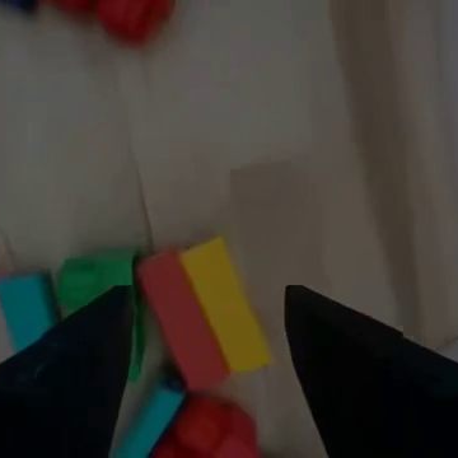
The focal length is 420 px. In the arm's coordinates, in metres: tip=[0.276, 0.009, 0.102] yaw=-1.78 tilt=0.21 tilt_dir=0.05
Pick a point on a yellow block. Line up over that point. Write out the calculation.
Yellow block: pixel (208, 261)
Where the gripper would land: (204, 231)
Gap right in the image: about 0.001 m
Gap up in the image: about -0.013 m
Image right, in the arm's axes = (cos(yaw), sin(yaw)) = (cos(-1.78), sin(-1.78)) = (-0.208, -0.978)
Image up, in the arm's axes = (-sin(yaw), cos(yaw)) = (0.978, -0.208)
Move = gap right * image right + gap up * image up = 0.001 * (-0.208, -0.978) + (-0.013) * (0.978, -0.208) = (-0.013, 0.002) m
Goal = tip + move = (0.276, 0.009) + (-0.013, 0.002) = (0.263, 0.011) m
Length of the move = sqrt((-0.013)^2 + 0.002^2) = 0.013 m
Lined up already (within 0.02 m)? 0.013 < 0.02, so yes
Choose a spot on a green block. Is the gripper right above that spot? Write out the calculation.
Green block: pixel (102, 271)
Where the gripper would land: (204, 231)
Gap right in the image: about -0.052 m
Gap up in the image: about -0.016 m
Image right, in the arm's axes = (cos(yaw), sin(yaw)) = (cos(-1.78), sin(-1.78)) = (-0.208, -0.978)
Image up, in the arm's axes = (-sin(yaw), cos(yaw)) = (0.978, -0.208)
Move = gap right * image right + gap up * image up = -0.052 * (-0.208, -0.978) + (-0.016) * (0.978, -0.208) = (-0.005, 0.054) m
Goal = tip + move = (0.276, 0.009) + (-0.005, 0.054) = (0.271, 0.063) m
Length of the move = sqrt((-0.005)^2 + 0.054^2) = 0.054 m
Lined up (within 0.02 m)? 0.054 >= 0.02, so no
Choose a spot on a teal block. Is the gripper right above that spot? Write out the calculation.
Teal block: pixel (23, 291)
Where the gripper would land: (204, 231)
Gap right in the image: about -0.095 m
Gap up in the image: about -0.030 m
Image right, in the arm's axes = (cos(yaw), sin(yaw)) = (cos(-1.78), sin(-1.78)) = (-0.208, -0.978)
Image up, in the arm's axes = (-sin(yaw), cos(yaw)) = (0.978, -0.208)
Move = gap right * image right + gap up * image up = -0.095 * (-0.208, -0.978) + (-0.030) * (0.978, -0.208) = (-0.010, 0.099) m
Goal = tip + move = (0.276, 0.009) + (-0.010, 0.099) = (0.266, 0.108) m
Length of the move = sqrt((-0.010)^2 + 0.099^2) = 0.100 m
Lined up (within 0.02 m)? 0.100 >= 0.02, so no
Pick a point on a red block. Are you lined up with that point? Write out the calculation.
Red block: pixel (187, 331)
Where the gripper would land: (204, 231)
Gap right in the image: about -0.008 m
Gap up in the image: about -0.052 m
Image right, in the arm's axes = (cos(yaw), sin(yaw)) = (cos(-1.78), sin(-1.78)) = (-0.208, -0.978)
Image up, in the arm's axes = (-sin(yaw), cos(yaw)) = (0.978, -0.208)
Move = gap right * image right + gap up * image up = -0.008 * (-0.208, -0.978) + (-0.052) * (0.978, -0.208) = (-0.049, 0.019) m
Goal = tip + move = (0.276, 0.009) + (-0.049, 0.019) = (0.227, 0.028) m
Length of the move = sqrt((-0.049)^2 + 0.019^2) = 0.053 m
Lined up (within 0.02 m)? 0.053 >= 0.02, so no
